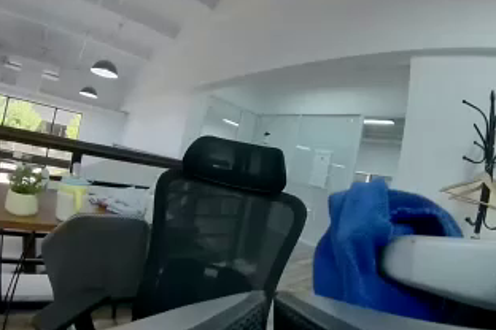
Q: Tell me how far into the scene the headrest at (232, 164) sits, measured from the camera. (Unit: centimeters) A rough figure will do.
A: 83 centimeters
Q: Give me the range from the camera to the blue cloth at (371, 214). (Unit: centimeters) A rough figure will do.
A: 12 centimeters
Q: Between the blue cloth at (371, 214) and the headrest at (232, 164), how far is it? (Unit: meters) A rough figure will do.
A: 0.74 meters
